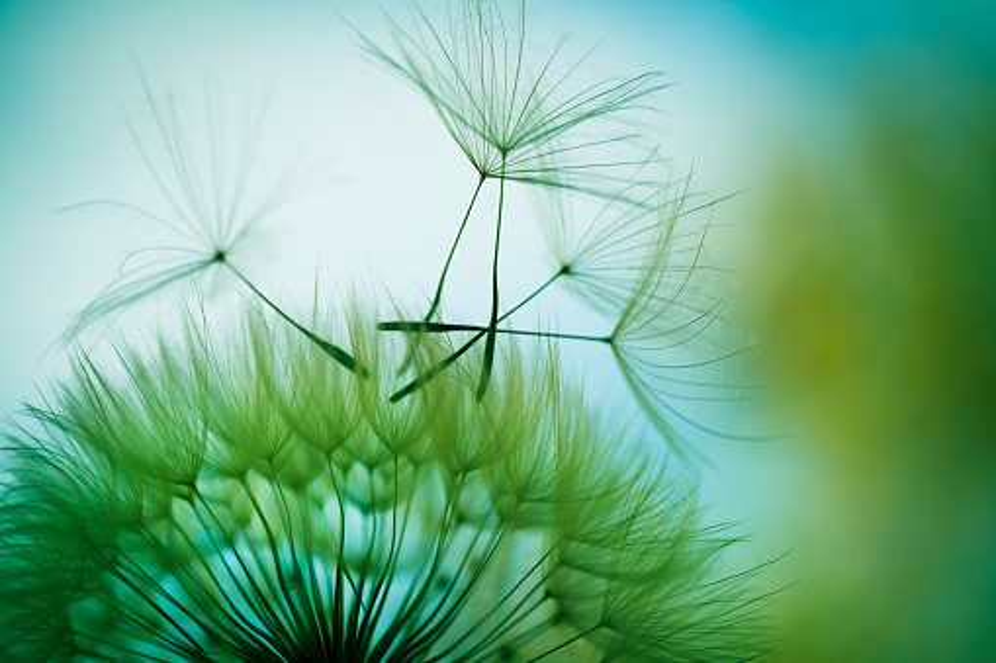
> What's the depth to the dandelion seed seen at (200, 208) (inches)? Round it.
3
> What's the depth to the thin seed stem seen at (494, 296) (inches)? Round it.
3
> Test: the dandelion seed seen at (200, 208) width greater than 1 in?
No.
